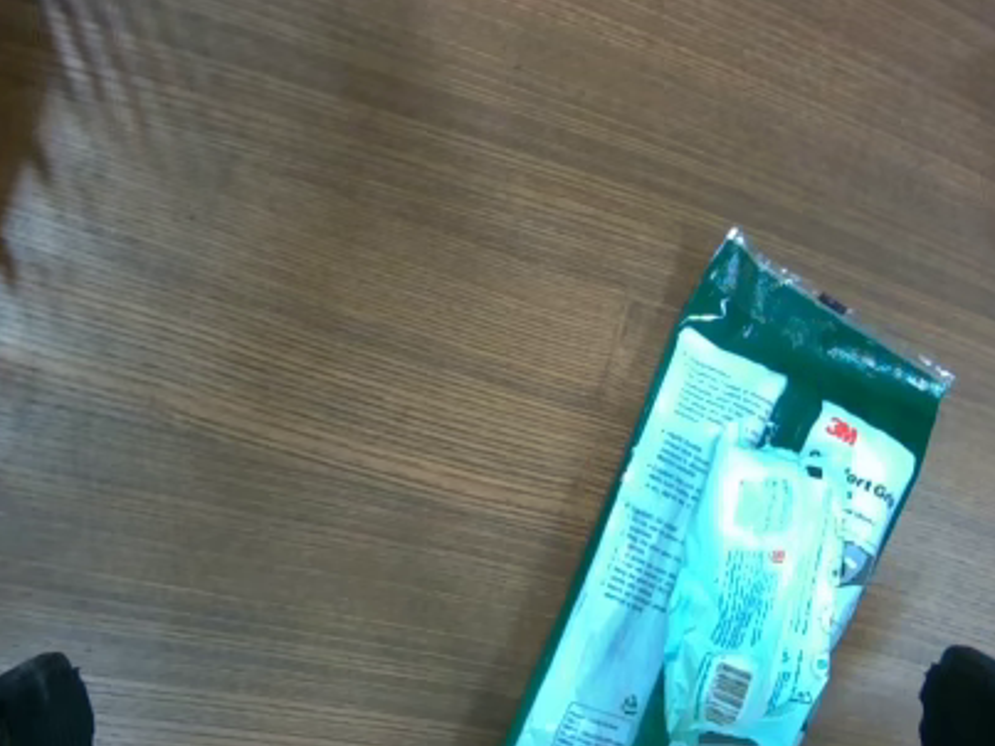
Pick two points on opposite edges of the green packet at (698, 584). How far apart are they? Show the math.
Real size ≈ 10.7 cm
Edges: (593, 540), (835, 642)
Size in pixels = √((835 − 593)² + (642 − 540)²) = 263 px
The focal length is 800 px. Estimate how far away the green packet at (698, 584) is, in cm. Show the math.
Distance = focal length × real size ÷ size in pixels = 800 × 10.7 ÷ 263 = 32.5 cm
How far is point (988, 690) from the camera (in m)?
0.08
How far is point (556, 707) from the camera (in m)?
0.31
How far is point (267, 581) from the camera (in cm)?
29.5
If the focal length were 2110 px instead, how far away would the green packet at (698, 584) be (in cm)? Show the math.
Distance = focal length × real size ÷ size in pixels = 2110 × 10.7 ÷ 263 = 85.8 cm
